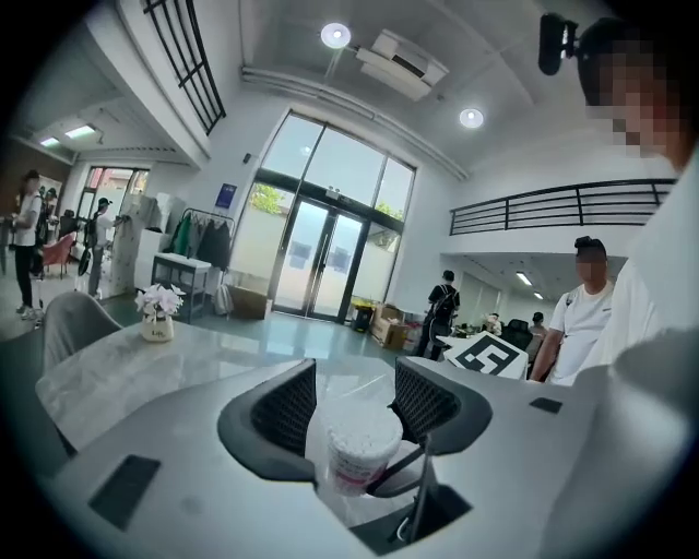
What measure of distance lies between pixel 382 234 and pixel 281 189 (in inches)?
93.81

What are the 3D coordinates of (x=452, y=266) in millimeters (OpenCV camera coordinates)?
(2786, -350, 4223)

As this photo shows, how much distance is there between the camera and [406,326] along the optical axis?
294.5 cm

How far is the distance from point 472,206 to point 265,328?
5.175 m

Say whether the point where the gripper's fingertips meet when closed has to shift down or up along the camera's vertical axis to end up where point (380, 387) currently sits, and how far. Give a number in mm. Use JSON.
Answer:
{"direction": "down", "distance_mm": 355}

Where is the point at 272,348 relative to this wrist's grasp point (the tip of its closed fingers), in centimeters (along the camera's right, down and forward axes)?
(-35.0, 24.2, 52.2)

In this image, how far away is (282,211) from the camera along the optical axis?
9.679ft

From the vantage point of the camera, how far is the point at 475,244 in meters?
3.242

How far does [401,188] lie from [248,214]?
3.545 metres

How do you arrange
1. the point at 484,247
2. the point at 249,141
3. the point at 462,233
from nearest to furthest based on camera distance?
the point at 249,141, the point at 484,247, the point at 462,233

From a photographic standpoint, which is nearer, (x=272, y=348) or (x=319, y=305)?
(x=272, y=348)

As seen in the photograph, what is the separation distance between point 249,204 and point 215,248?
3.655 ft

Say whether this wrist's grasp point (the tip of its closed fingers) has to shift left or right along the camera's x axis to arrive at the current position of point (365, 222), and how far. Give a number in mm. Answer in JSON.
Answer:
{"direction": "right", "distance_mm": 260}

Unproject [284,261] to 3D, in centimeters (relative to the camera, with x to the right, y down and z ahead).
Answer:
(-133.9, -35.1, 308.0)

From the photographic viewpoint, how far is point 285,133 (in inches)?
106.81

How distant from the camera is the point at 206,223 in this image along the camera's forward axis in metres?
2.099

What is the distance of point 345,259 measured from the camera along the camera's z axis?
3.499 m

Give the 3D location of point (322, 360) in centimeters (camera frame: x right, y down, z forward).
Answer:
(-13.1, 35.1, 66.3)

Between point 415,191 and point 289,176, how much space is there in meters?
2.929

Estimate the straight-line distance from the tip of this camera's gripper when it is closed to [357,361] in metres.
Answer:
0.701

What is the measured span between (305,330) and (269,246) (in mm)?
1719

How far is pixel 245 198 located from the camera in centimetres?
255.2

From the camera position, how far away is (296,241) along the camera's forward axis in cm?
312.6

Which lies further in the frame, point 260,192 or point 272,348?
point 260,192

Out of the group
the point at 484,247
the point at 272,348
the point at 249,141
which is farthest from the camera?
the point at 484,247

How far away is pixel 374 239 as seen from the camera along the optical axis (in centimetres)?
366.8

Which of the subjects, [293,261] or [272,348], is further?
[293,261]
